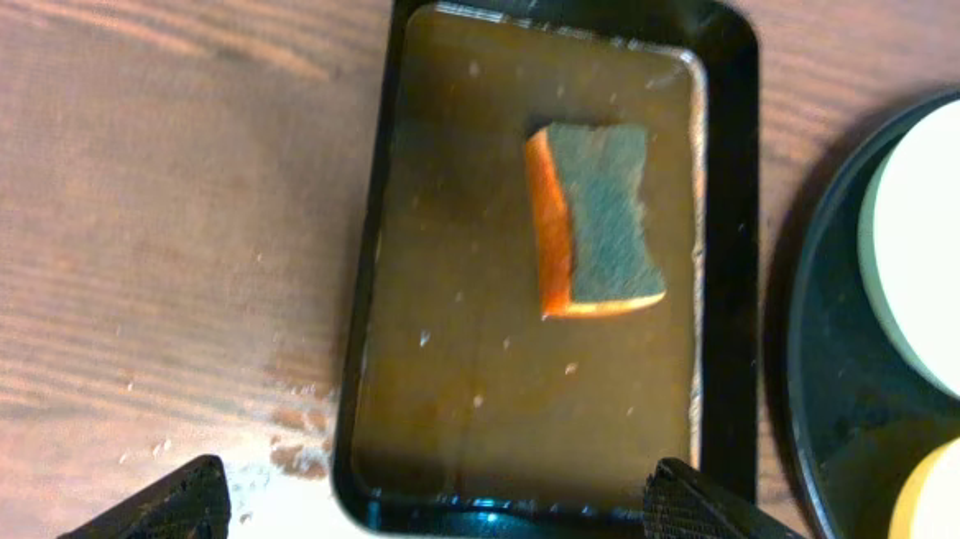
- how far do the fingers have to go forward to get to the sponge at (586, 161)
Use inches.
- 7.3 inches.
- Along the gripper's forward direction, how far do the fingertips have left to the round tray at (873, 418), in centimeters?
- 15.7 centimeters.
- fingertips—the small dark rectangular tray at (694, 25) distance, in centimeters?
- 29.0 centimeters.
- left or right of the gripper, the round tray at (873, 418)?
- Right.
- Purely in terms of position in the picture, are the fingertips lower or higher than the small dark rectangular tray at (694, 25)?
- Lower.
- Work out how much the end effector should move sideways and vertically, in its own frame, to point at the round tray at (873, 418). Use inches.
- 9.3 inches to the right, 4.4 inches down.
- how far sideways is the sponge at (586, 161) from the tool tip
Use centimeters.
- 7.0 centimeters to the right.
